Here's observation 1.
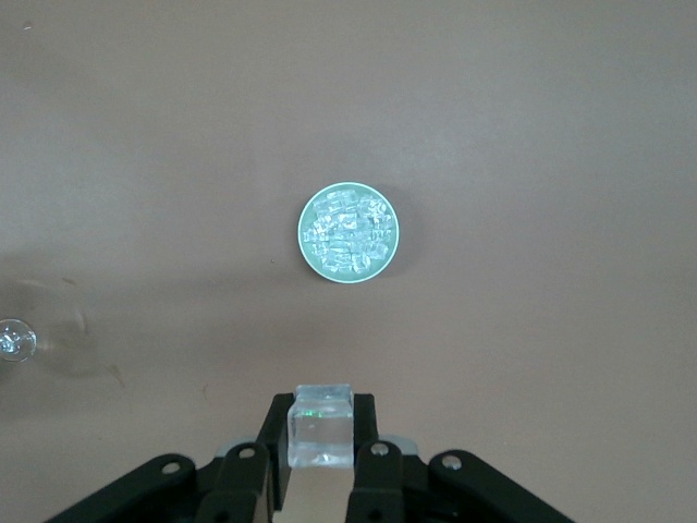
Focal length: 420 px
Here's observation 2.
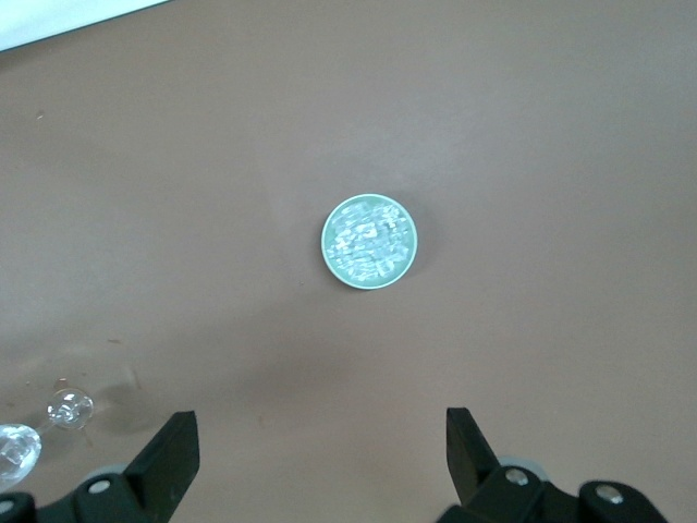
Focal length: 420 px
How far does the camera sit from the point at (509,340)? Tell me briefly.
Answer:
Approximately 670 millimeters.
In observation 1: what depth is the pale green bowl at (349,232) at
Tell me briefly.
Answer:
Somewhere near 577 millimeters.
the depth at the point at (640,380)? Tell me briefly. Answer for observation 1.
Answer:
646 millimeters.
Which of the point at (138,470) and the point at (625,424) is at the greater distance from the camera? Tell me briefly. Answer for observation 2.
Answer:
Probably the point at (625,424).
